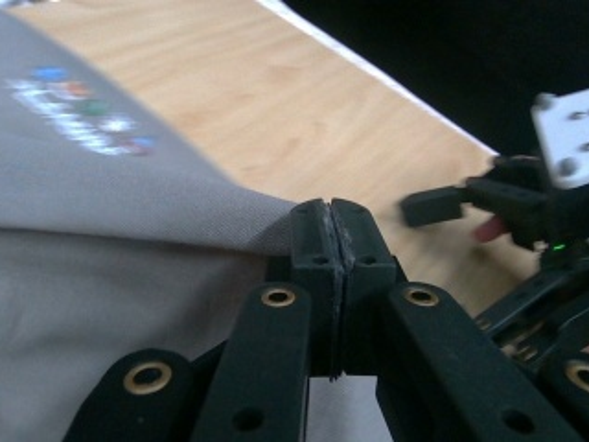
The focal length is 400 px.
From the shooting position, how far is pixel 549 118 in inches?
6.87

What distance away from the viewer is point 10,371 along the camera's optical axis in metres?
0.16

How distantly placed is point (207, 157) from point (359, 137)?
127 millimetres

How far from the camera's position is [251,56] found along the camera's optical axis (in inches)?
14.14

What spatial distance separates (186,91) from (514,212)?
0.24m

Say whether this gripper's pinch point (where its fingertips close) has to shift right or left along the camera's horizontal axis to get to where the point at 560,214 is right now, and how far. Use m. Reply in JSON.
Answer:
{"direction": "right", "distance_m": 0.119}

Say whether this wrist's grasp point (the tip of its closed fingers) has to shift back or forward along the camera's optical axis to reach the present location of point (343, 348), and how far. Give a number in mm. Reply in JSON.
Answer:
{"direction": "back", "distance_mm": 29}

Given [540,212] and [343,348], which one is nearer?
[343,348]

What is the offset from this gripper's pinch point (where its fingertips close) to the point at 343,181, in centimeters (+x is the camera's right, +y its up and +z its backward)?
(2.7, 3.6, -17.6)

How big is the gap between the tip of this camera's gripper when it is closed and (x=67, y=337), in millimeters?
126

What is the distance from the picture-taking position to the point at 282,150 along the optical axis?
11.58 inches

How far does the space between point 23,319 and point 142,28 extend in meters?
0.28

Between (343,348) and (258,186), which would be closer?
(343,348)

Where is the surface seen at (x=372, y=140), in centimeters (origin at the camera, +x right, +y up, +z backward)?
(6.3, 6.5, -32.5)

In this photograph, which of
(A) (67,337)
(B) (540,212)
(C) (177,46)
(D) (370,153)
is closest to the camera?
(A) (67,337)

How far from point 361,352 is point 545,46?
61.6 cm

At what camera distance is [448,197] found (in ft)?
0.82

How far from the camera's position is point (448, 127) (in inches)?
14.20

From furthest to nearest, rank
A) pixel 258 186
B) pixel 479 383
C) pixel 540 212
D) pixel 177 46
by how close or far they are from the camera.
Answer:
pixel 177 46, pixel 258 186, pixel 540 212, pixel 479 383

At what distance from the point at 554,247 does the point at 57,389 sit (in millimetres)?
230

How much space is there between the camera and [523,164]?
23.7cm

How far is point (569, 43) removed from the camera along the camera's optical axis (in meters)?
0.52

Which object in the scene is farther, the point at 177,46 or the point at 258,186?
the point at 177,46

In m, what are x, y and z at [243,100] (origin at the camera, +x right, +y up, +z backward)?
(-0.041, 0.096, -0.319)

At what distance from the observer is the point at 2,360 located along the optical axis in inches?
6.19

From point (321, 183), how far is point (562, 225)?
14.6cm

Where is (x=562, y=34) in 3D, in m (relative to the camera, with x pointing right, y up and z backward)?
(0.348, 0.243, -0.520)
